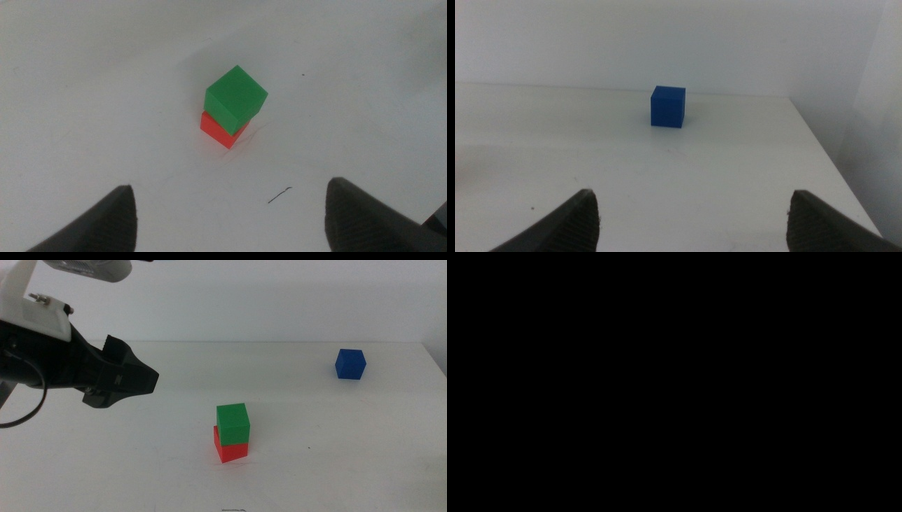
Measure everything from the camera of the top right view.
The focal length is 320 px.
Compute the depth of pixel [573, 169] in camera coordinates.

The camera is separated from pixel [573, 169] by 0.407 m.

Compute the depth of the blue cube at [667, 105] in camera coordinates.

The camera is separated from the blue cube at [667, 105] by 0.488 m.

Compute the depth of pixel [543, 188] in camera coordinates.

The camera is separated from pixel [543, 188] by 0.374 m.

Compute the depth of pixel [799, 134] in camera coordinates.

The camera is separated from pixel [799, 134] by 0.513 m.

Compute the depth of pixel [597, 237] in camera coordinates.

The camera is separated from pixel [597, 237] by 0.115 m.

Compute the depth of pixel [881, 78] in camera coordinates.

The camera is separated from pixel [881, 78] by 0.560 m.

